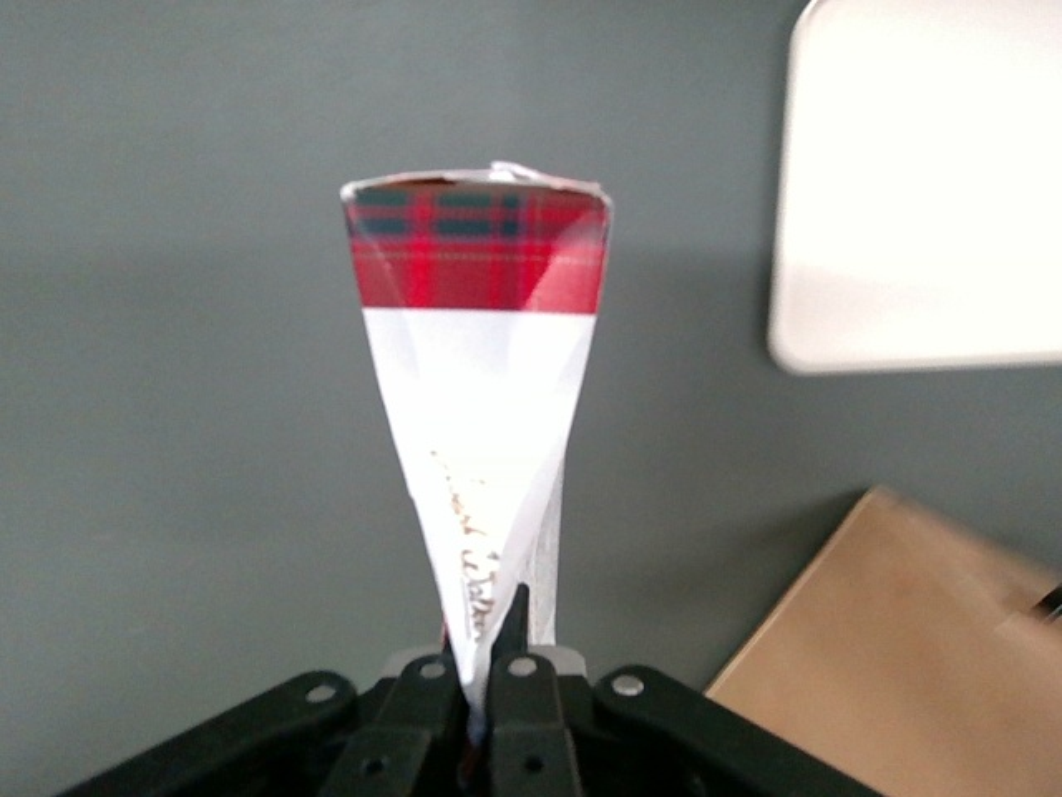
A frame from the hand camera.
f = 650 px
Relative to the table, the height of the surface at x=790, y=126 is 0.0 centimeters.
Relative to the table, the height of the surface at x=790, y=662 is 7.2 centimeters.
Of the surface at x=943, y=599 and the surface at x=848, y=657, the surface at x=848, y=657 is lower.
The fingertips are 36.6 centimeters off the table.
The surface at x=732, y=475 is 0.0 centimeters above the table.
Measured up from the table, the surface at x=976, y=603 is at 15.5 centimeters.
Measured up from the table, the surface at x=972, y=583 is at 13.9 centimeters.
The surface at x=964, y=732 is 20.8 centimeters above the table.
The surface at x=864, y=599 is 8.4 centimeters above the table.
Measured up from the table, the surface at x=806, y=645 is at 7.2 centimeters.
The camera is 49.5 centimeters above the table.
